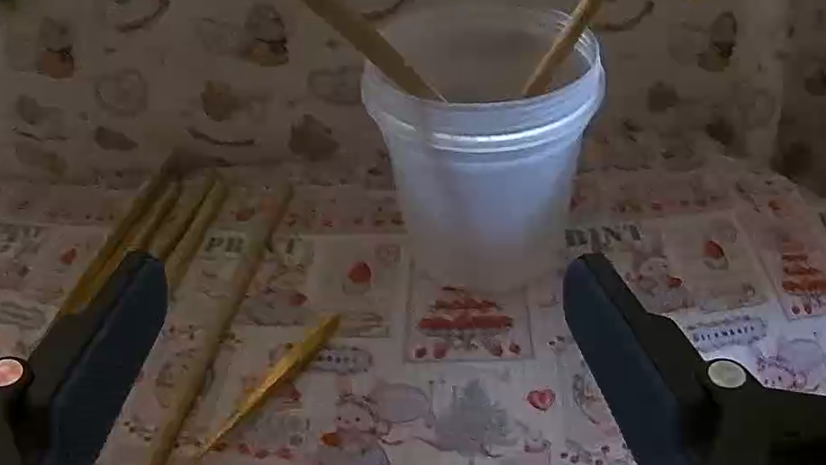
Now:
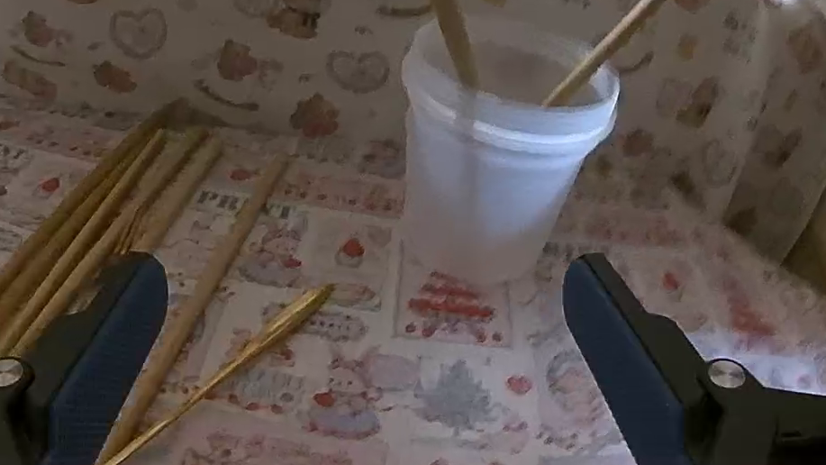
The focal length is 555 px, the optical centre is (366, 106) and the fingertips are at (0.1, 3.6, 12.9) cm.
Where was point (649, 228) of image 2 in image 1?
[686, 192]
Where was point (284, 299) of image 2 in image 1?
[291, 338]
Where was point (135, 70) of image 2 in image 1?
[129, 130]
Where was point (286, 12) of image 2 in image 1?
[255, 43]
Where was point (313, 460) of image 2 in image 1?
out of view
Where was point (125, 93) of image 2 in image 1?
[129, 152]
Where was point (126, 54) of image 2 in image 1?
[117, 116]
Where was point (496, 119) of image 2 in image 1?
[461, 125]
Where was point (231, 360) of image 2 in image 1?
[239, 408]
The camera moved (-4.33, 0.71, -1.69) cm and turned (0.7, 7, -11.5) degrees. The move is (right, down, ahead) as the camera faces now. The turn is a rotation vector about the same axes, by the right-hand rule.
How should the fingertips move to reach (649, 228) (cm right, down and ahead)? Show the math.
In image 1: (686, 192)
Lens distortion: large, but it has little effect on this depth
Corrected for the turn = (686, 192) rotated by (-0.7, -7, 11.5) degrees = (580, 246)
Parallax in x = 580 − 649 = -69 px
Pixels from centre = 580 − 366 = 214 px
Depth = (focal length × move right − pixels from centre × move ahead) ÷ parallax = (555 × (-4.33) − 214 × (-1.69)) ÷ (-69) = (-2403.15 − (-361.66)) ÷ (-69) = -2041.49 ÷ (-69) = 29.6 cm
Right of the camera ≈ 17.0 cm
Down from the camera ≈ 7.3 cm
From the fingertips = (right, down, depth) − fingertips = (17.0, 7.3, 29.6) − (0.1, 3.6, 12.9) = (16.9, 3.7, 16.7) cm
If I closed now, would that point be between the fingertips? no
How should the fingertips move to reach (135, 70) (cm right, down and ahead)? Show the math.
In image 1: (129, 130)
Lens distortion: small
Corrected for the turn = (129, 130) rotated by (-0.7, -7, 11.5) degrees = (44, 81)
Parallax in x = 44 − 135 = -91 px
Pixels from centre = 44 − 366 = -322 px
Depth = (focal length × move right − pixels from centre × move ahead) ÷ parallax = (555 × (-4.33) − (-322) × (-1.69)) ÷ (-91) = (-2403.15 − 544.18) ÷ (-91) = -2947.33 ÷ (-91) = 32.4 cm
Right of the camera ≈ -14.4 cm
Down from the camera ≈ -2.2 cm
From the fingertips = (right, down, depth) − fingertips = (-14.4, -2.2, 32.4) − (0.1, 3.6, 12.9) = (-14.5, -5.8, 19.5) cm
If I closed now, would that point be between the fingertips? no
